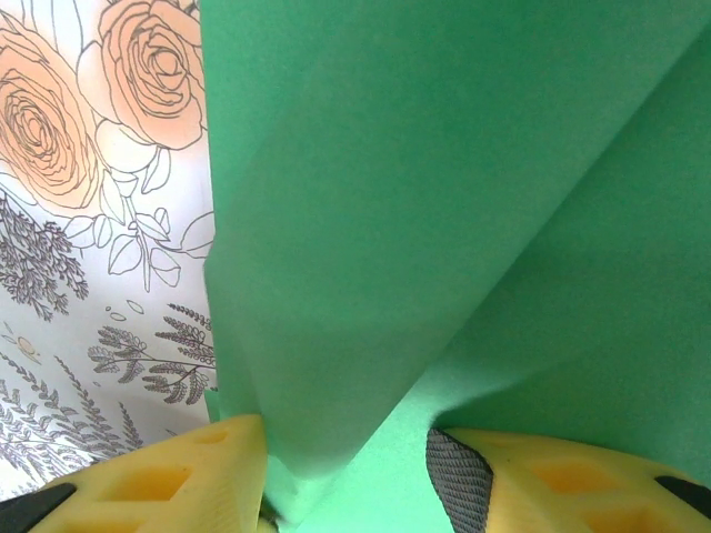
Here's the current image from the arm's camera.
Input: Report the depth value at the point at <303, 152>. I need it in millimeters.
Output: About 70 millimeters from the camera.
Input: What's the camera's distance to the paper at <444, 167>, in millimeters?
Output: It's roughly 62 millimeters from the lens.
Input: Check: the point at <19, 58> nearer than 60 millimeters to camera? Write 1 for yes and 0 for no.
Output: 0
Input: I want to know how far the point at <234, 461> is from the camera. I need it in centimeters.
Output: About 7.0 centimeters.
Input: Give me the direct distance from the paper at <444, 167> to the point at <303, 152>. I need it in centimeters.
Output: ~2.3 centimeters
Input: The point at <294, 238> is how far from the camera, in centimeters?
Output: Looks like 7.6 centimeters.
